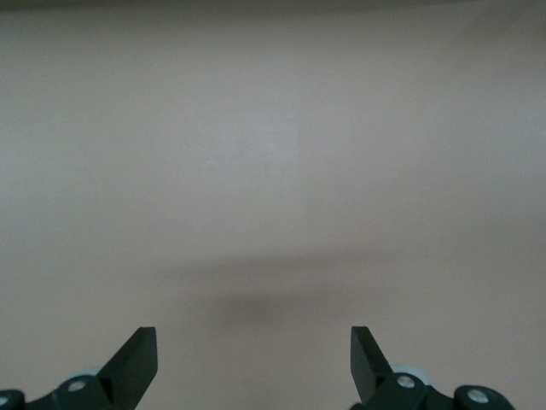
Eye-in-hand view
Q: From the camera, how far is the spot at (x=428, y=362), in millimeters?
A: 572 mm
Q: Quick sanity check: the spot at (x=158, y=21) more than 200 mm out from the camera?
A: Yes
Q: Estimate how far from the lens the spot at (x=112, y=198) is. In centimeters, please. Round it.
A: 54 cm
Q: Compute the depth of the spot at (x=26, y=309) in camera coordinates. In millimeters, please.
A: 555 mm
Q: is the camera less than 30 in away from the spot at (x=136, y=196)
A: Yes
